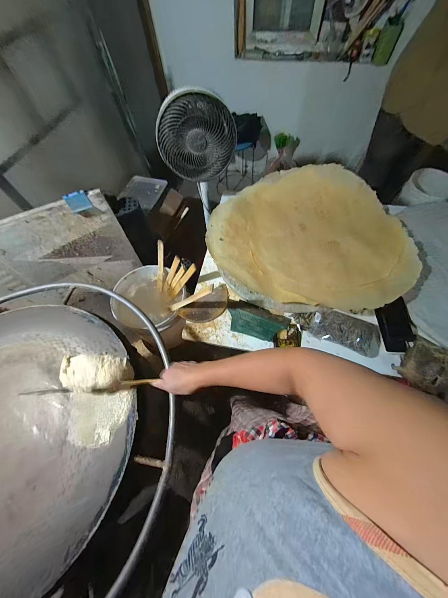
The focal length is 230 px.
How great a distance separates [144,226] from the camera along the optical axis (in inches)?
40.82

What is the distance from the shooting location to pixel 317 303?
0.762 metres

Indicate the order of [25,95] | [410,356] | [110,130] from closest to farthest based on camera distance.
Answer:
[410,356] < [25,95] < [110,130]

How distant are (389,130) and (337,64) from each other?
2.528ft

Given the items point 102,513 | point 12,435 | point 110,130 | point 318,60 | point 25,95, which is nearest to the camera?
point 102,513

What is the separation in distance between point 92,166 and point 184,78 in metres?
1.155

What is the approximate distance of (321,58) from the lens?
152.1cm

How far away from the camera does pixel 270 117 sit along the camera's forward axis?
184.5 centimetres

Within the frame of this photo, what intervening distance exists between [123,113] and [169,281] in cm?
111.5

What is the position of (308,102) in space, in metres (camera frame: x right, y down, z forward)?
(0.649, -1.502, 1.725)

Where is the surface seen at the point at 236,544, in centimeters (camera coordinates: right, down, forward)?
(1.1, 22.2, 20.4)

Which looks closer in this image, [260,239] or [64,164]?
[260,239]

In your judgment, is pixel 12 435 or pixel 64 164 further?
pixel 64 164

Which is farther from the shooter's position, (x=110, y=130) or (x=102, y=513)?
(x=110, y=130)

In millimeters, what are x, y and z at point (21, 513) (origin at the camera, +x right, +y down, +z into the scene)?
(-400, 423, 446)

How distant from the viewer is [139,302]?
0.965m

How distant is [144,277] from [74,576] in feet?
4.125

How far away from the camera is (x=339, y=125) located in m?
1.760

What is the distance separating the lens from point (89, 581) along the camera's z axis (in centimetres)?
94.3

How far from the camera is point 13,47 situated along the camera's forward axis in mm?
799

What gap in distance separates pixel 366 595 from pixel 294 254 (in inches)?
34.11

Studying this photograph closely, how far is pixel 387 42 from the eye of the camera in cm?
136.4

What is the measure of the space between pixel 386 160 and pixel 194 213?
1.149 m
